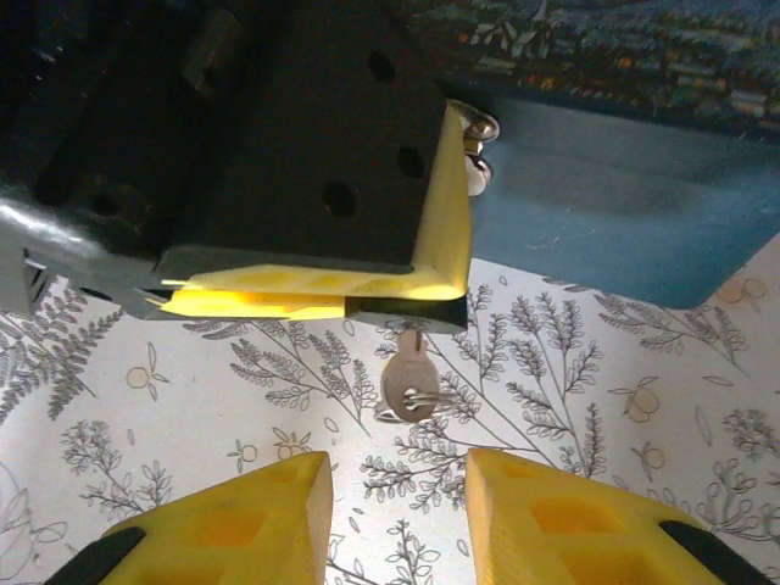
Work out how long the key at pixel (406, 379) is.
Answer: 2.2 cm.
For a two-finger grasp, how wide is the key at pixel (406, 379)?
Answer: 1.4 cm.
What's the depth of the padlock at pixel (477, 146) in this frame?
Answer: 11.1 cm.
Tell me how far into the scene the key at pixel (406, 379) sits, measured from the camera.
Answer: 10.9 cm.
